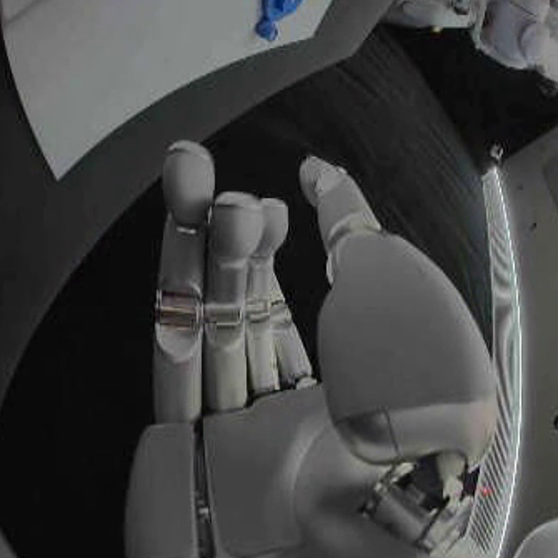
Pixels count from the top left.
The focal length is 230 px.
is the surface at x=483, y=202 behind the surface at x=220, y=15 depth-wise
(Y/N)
Y
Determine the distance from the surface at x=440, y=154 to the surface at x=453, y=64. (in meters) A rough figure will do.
Roughly 1.4 meters
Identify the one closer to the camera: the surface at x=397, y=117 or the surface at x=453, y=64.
The surface at x=397, y=117
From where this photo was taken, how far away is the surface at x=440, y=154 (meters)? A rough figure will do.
Roughly 1.4 meters
